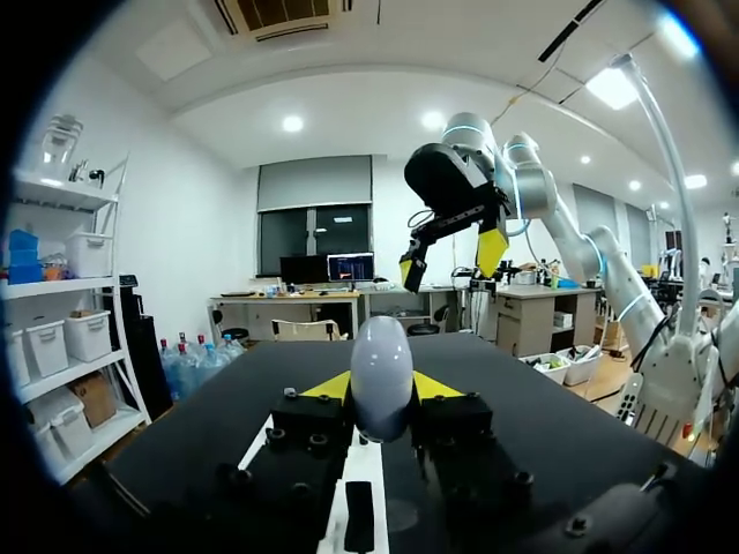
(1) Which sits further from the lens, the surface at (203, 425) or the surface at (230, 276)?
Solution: The surface at (230, 276)
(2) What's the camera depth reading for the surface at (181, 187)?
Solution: About 1.63 metres
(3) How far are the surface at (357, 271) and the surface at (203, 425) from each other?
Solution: About 2.45 metres
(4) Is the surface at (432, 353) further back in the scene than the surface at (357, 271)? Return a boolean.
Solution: False
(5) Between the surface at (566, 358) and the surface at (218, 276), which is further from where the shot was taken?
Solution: The surface at (218, 276)
